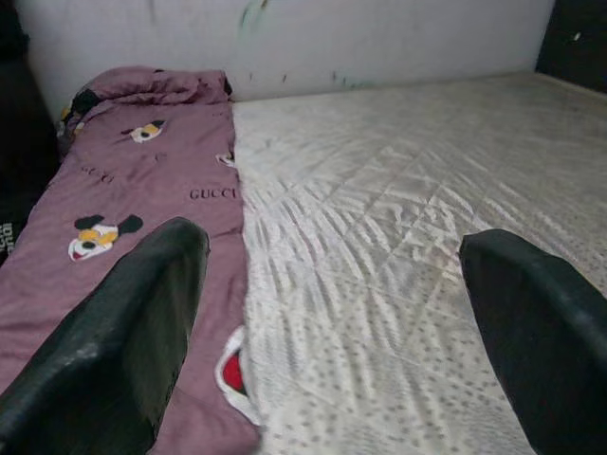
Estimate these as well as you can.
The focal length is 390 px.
Depth order question: does point (193, 305) come after point (532, 197) going away from the camera?
[A] Yes
[B] No
-> [B]
which is deeper point (314, 269) or point (82, 103)
[A] point (314, 269)
[B] point (82, 103)
-> [B]
Not the pixel distance, the real one: how far is point (532, 197) from point (314, 269)?
[A] 36 centimeters
[B] 51 centimeters
-> [B]
Is point (117, 422) in excess of 13 centimeters from the lens?
[A] Yes
[B] No
-> [B]
Next, the distance between point (193, 305) and point (82, 434). I need it in centimeters. Round it.
-> 4 centimeters
In the actual world, point (117, 422) is how far from point (92, 237)?
[A] 28 centimeters
[B] 76 centimeters
[C] 17 centimeters
[D] 46 centimeters
-> [B]
